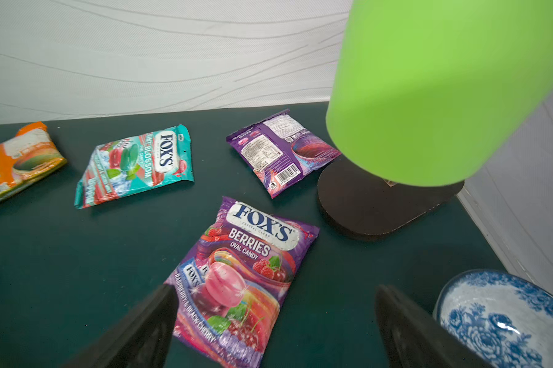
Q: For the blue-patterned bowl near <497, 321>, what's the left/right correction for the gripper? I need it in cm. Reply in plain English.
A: Taken left-right from the claw, the blue-patterned bowl near <497, 321> is located 20.2 cm right.
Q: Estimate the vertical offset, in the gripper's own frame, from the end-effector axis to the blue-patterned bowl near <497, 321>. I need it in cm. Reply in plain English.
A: The TCP, moving up or down in the gripper's own frame to center on the blue-patterned bowl near <497, 321>, needs to go 10.2 cm down.
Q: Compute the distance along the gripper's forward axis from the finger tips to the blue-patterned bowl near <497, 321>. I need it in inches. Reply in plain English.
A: Projected onto the approach axis, the distance from the fingertips to the blue-patterned bowl near <497, 321> comes to 2.0 in.
